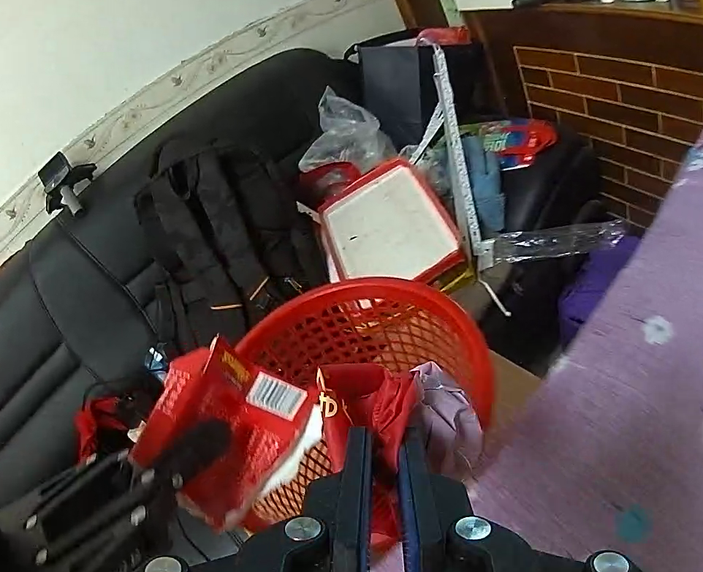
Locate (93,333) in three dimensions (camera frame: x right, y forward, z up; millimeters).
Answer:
(-614, 935, -102)

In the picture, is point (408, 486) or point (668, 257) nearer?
point (408, 486)

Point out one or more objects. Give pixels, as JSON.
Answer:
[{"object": "crumpled red-and-pink foil wrapper", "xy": [361, 404]}]

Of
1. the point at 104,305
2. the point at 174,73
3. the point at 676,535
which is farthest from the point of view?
the point at 174,73

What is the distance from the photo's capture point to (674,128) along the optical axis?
67.8cm

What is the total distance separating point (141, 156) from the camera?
1040 mm

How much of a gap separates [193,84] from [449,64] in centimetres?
71.7

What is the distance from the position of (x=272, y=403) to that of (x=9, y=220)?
47.80 inches

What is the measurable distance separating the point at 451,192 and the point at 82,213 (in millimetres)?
859

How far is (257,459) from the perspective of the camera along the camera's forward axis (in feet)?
0.657

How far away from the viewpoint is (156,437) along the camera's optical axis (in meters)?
0.190

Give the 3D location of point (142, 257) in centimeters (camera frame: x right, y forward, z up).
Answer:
(-49.6, 98.1, 7.3)

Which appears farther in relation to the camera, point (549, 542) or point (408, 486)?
point (549, 542)

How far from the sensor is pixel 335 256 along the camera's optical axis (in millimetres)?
854

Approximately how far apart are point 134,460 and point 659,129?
0.986 meters

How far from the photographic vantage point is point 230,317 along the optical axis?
0.835 meters

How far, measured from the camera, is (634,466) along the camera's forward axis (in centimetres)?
19.8

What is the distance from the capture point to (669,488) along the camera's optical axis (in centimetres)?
17.9
